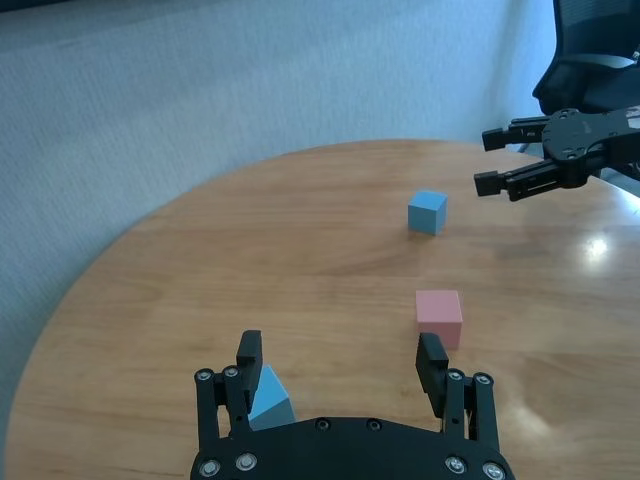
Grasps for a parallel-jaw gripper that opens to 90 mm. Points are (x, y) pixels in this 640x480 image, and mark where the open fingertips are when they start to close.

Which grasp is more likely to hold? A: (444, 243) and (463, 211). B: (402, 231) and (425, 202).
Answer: B

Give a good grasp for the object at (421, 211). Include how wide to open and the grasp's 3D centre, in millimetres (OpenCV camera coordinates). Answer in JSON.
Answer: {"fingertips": [[403, 213], [453, 225]], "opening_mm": 53, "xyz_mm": [115, -26, 402]}

